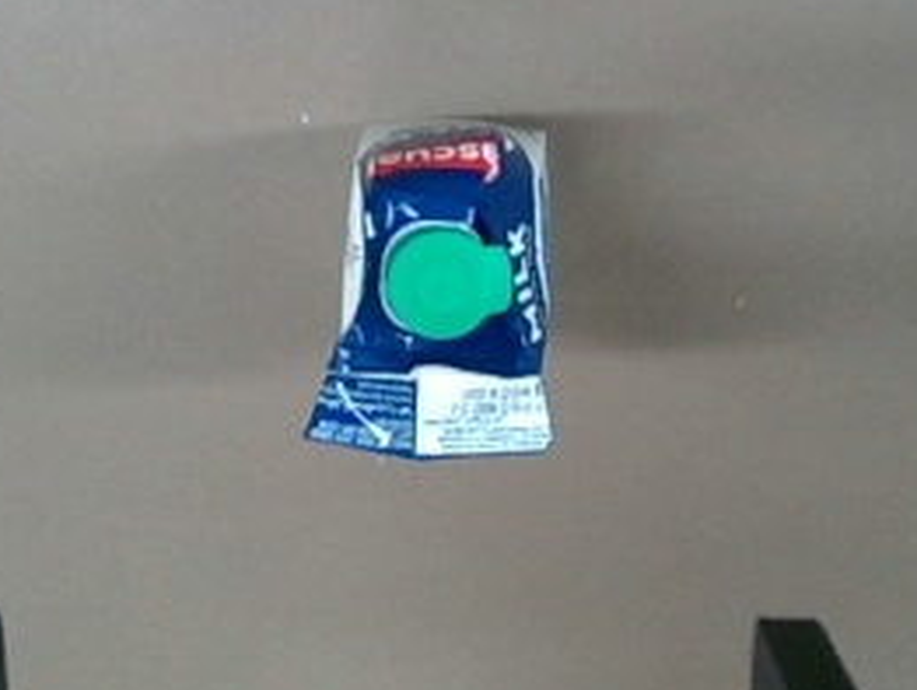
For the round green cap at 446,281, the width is 4 cm.
